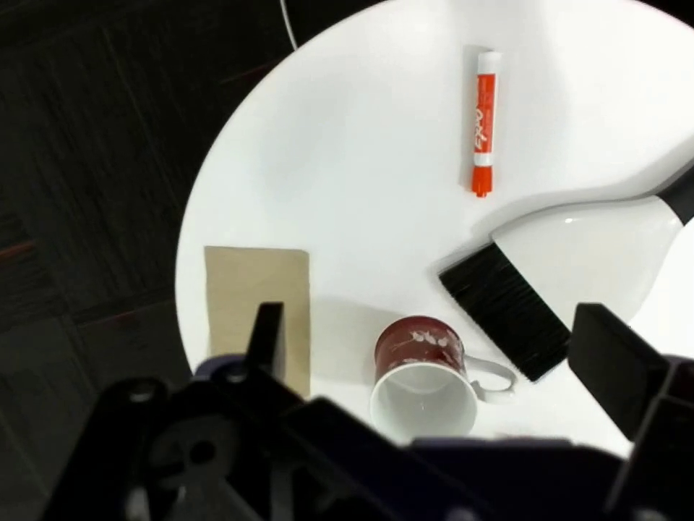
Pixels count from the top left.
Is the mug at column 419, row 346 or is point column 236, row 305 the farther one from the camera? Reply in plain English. Point column 236, row 305 is more distant.
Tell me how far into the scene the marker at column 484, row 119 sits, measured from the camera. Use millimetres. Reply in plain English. Estimated at 454mm.
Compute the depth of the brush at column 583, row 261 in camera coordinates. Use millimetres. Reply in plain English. Close to 476mm.
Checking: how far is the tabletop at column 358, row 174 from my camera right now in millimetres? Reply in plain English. I'd estimate 489mm.
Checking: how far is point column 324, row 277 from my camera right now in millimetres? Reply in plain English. That's 525mm.
